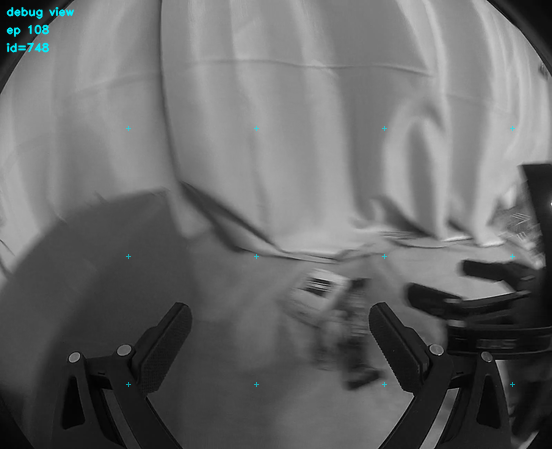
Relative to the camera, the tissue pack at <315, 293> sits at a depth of 9 inches.
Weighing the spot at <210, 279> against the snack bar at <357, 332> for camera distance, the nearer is the snack bar at <357, 332>.
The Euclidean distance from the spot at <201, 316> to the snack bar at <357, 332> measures 7 inches.
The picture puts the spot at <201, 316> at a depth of 9 inches.
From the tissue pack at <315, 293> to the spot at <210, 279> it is 6 inches.
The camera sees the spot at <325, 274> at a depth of 10 inches.
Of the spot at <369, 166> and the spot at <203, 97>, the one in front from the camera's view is the spot at <203, 97>.
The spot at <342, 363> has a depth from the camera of 7 inches.
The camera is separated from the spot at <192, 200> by 11 inches.
